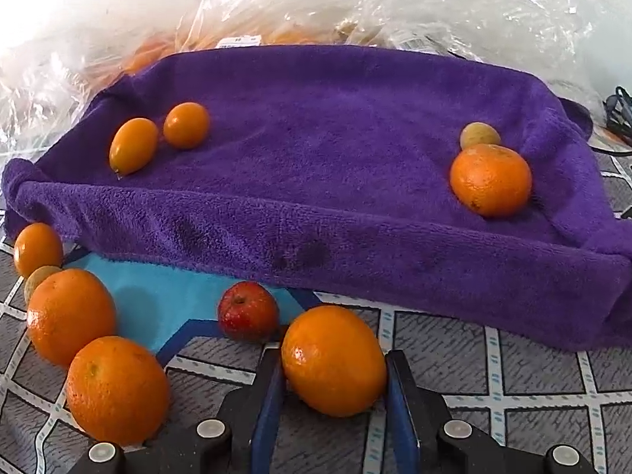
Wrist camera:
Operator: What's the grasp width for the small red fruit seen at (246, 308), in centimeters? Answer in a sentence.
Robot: Measured across, the small red fruit seen at (246, 308) comes to 2.2 cm.
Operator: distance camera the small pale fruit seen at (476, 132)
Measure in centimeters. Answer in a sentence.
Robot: In camera coordinates, the small pale fruit seen at (476, 132) has a depth of 19.0 cm.
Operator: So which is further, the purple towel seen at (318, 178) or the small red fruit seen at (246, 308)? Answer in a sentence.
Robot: Of the purple towel seen at (318, 178) and the small red fruit seen at (246, 308), the one farther from the camera is the purple towel.
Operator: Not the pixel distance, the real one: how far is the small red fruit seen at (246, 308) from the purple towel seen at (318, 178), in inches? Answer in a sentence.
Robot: The distance of the small red fruit seen at (246, 308) from the purple towel seen at (318, 178) is about 3.7 in.
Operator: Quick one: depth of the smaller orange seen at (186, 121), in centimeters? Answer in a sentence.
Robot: The smaller orange seen at (186, 121) is at a depth of 20.5 cm.
